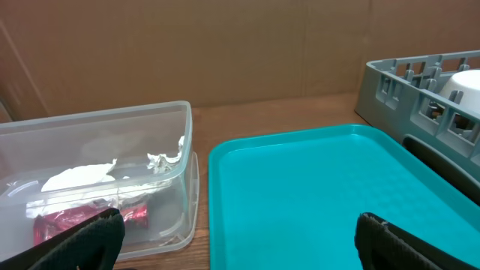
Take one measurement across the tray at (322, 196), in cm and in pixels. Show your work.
Actual span ≈ 30.9 cm
Edges: (208, 197), (465, 197)
Span in pixels = 465 − 208 = 257 px
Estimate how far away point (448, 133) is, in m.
0.32
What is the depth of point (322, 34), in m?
0.55
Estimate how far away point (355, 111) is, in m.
0.53
